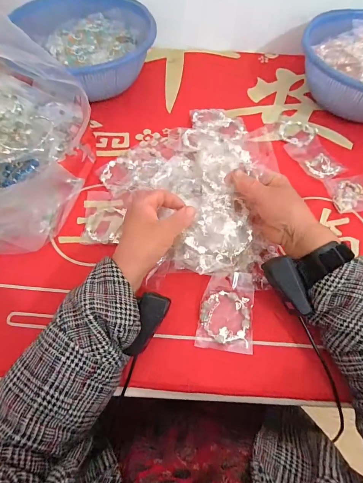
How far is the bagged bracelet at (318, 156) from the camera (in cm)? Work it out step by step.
Edges: (283, 146), (344, 170)
True span: about 11.2 cm
Apparent span = sqrt((344 - 283)^2 + (170 - 146)^2) = 66 px
Focal length: about 280 px
Depth = focal length * true span / apparent span = 280 * 11.2 / 66 = 47.5 cm
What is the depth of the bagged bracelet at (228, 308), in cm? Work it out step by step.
Edges: (234, 272), (234, 353)
True span: about 10.0 cm
Apparent span = 353 - 272 = 81 px
Depth = focal length * true span / apparent span = 280 * 10.0 / 81 = 34.6 cm
